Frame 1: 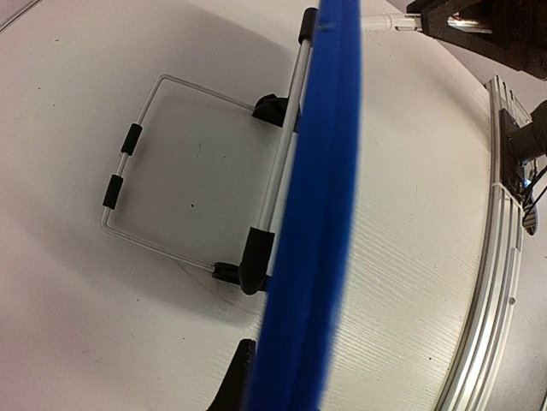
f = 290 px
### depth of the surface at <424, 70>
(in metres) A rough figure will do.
0.40 m

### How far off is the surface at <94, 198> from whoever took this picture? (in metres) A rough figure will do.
0.22 m

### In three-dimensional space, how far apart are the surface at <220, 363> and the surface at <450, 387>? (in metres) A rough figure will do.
0.28 m

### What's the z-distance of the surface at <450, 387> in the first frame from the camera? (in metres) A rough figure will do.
0.25 m

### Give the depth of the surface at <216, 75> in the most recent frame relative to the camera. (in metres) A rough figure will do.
0.29 m

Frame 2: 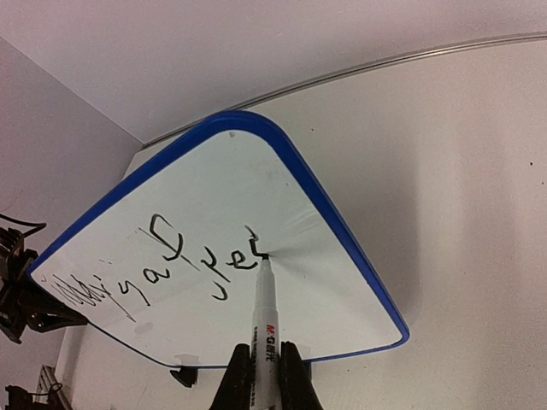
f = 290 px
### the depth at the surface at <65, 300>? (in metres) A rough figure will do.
0.24 m

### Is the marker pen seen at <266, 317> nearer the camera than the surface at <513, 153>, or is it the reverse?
The marker pen seen at <266, 317>

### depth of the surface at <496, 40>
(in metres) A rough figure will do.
0.28 m

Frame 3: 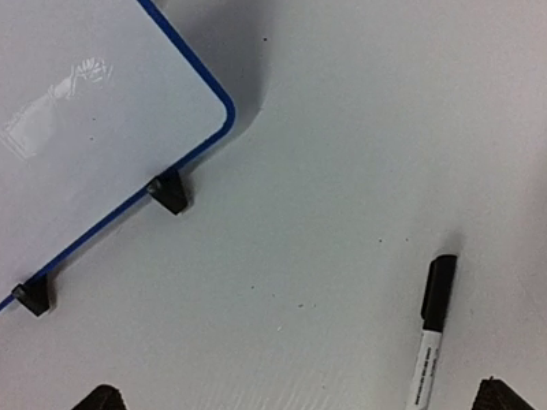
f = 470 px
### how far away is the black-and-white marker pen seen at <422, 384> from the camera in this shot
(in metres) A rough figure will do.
0.23 m

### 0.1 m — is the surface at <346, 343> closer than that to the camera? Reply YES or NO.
NO

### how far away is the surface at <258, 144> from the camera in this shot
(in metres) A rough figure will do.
0.33 m

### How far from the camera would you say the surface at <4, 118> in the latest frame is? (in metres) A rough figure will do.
0.26 m

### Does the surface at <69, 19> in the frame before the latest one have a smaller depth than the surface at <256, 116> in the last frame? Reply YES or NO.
NO

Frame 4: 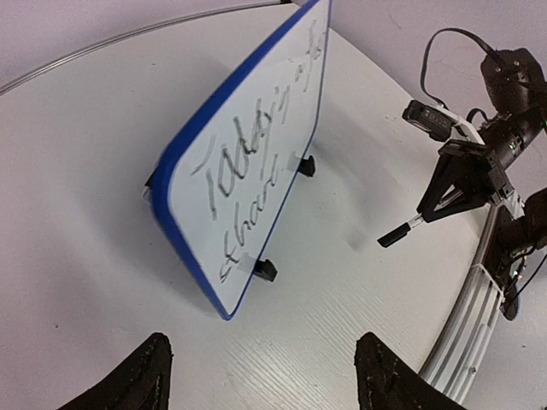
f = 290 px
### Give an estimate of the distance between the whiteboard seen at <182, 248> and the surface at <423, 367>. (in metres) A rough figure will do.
0.37 m

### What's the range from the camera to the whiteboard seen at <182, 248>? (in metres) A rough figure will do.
0.13 m

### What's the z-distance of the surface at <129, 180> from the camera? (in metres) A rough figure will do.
0.32 m

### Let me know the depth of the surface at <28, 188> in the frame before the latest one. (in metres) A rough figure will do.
0.30 m

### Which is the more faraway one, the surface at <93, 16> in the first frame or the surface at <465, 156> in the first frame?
The surface at <465, 156> in the first frame

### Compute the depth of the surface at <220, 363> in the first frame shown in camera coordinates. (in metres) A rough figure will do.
0.21 m

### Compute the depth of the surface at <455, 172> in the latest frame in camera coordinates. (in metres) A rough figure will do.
0.27 m

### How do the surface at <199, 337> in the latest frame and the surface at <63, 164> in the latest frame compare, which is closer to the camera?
The surface at <199, 337> in the latest frame

